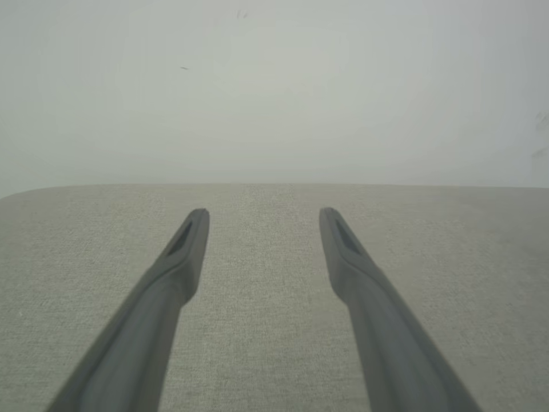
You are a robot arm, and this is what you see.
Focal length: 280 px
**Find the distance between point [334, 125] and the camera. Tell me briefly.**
59.6 centimetres from the camera.

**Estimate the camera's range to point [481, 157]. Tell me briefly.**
67.3 centimetres from the camera.

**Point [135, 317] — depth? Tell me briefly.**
Its depth is about 6.6 centimetres.

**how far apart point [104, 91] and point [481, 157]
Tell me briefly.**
Just about 84.9 centimetres.

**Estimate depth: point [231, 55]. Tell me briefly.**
I'd say 50.8 centimetres.

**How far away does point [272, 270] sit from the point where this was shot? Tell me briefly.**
Roughly 28.0 centimetres from the viewpoint.

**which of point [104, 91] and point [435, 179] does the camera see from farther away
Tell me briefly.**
Looks like point [435, 179].

